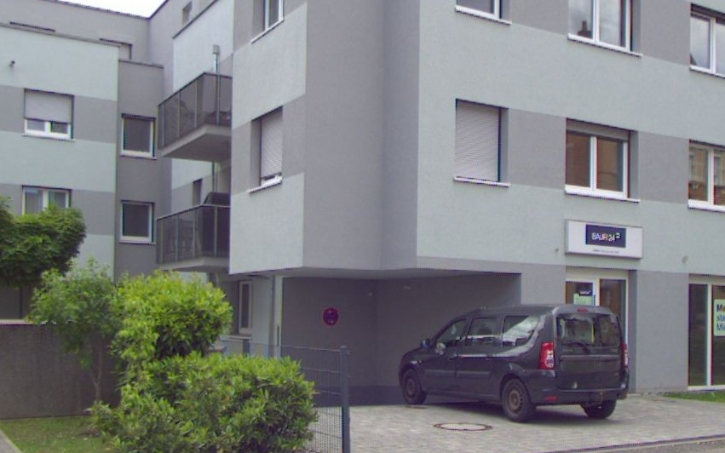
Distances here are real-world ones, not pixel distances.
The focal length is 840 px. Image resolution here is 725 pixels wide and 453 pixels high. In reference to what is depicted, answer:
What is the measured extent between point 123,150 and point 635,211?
696 inches

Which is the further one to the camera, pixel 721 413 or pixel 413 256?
pixel 413 256

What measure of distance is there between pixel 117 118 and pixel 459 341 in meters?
18.5

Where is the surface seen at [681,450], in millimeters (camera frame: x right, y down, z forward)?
(3542, 2404, 9145)

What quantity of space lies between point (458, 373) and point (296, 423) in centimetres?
561

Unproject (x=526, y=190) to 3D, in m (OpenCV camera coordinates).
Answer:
(2.96, -0.62, 15.17)

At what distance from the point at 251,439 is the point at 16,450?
9.40 feet

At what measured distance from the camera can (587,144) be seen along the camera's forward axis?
16.3m

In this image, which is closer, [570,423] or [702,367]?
[570,423]

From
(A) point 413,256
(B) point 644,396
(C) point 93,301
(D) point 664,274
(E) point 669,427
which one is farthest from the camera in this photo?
(D) point 664,274

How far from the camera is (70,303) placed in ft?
32.2

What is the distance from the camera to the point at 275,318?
1811 cm

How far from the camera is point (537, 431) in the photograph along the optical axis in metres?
10.4

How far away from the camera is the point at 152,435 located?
23.0ft

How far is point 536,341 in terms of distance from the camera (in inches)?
442

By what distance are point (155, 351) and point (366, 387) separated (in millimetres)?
9106

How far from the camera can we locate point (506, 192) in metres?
14.8

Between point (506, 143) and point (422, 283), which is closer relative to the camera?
point (506, 143)

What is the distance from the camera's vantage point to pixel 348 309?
18.8 m

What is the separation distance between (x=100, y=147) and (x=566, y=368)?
18.7m

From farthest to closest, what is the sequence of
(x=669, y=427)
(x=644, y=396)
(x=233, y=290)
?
(x=233, y=290) → (x=644, y=396) → (x=669, y=427)

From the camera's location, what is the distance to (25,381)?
453 inches

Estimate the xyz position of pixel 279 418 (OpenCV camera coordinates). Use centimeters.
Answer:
(-78, 173, 775)
